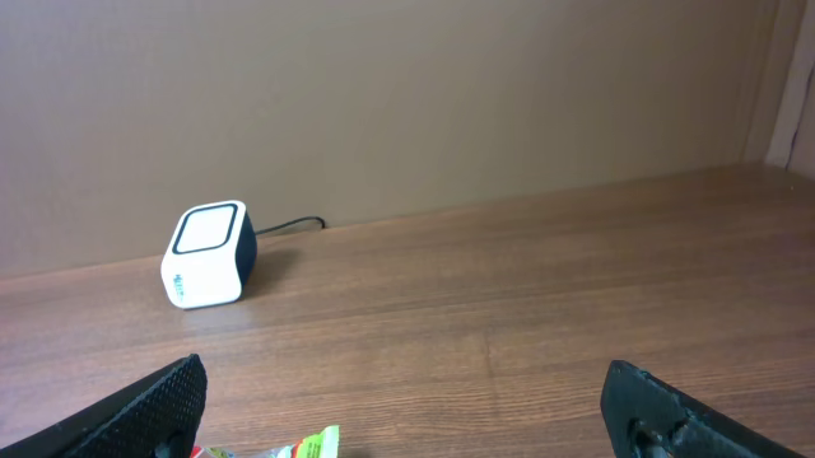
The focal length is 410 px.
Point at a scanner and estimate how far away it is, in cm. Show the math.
Location: (206, 256)
Edge pixels: (162, 261), (256, 247)
Size in pixels = sqrt((256 - 162)^2 + (261 - 247)^2) = 95 px
Physical size: about 11.0 cm
Depth = focal length * physical size / size in pixels = 410 * 11.0 / 95 = 47.5 cm
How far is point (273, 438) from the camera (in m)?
0.30
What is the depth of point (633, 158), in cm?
58.9
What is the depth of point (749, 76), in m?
0.54
